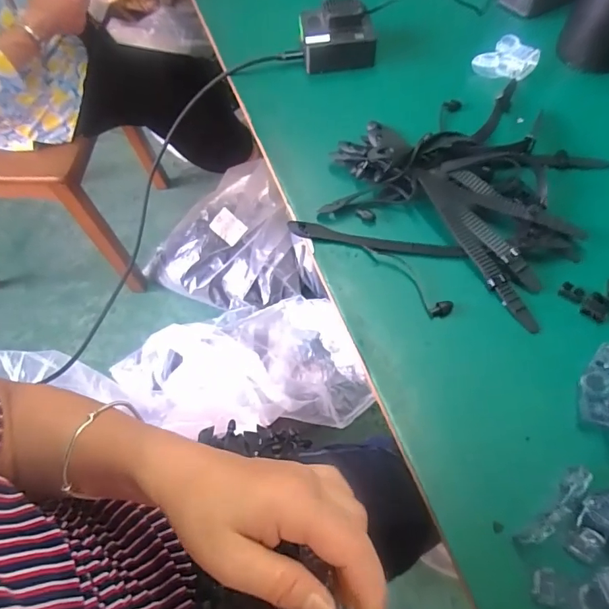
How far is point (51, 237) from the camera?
131.3 centimetres

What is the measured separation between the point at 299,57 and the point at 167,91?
1.754 feet

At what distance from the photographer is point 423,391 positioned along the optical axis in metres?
0.334

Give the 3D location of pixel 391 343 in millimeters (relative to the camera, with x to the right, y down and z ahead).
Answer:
(66, 29, 348)

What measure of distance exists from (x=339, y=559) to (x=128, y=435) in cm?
14.7

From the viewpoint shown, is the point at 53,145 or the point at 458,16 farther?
the point at 53,145

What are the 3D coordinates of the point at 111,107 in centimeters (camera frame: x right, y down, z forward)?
(-40.4, -41.3, 91.1)

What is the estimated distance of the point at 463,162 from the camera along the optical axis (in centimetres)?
40.5

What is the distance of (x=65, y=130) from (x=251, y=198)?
41.1 cm

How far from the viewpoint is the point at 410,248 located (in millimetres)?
380

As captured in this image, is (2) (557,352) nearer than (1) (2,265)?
Yes

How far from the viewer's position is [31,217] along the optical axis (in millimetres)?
1355

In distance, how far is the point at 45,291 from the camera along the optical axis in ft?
4.087

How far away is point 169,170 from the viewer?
1.460 m

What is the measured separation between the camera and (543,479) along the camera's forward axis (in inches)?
11.71

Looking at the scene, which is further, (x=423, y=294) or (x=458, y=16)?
(x=458, y=16)

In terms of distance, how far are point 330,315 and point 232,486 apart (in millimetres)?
694

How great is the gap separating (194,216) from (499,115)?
818mm

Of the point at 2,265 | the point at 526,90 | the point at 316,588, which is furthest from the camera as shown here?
the point at 2,265

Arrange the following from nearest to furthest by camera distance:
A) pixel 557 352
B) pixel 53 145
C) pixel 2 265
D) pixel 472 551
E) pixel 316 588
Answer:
pixel 316 588
pixel 472 551
pixel 557 352
pixel 53 145
pixel 2 265

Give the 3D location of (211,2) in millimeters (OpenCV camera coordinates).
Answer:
(-136, -440, 642)

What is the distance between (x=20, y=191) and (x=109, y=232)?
19.7 centimetres

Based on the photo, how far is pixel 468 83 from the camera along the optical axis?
19.65 inches
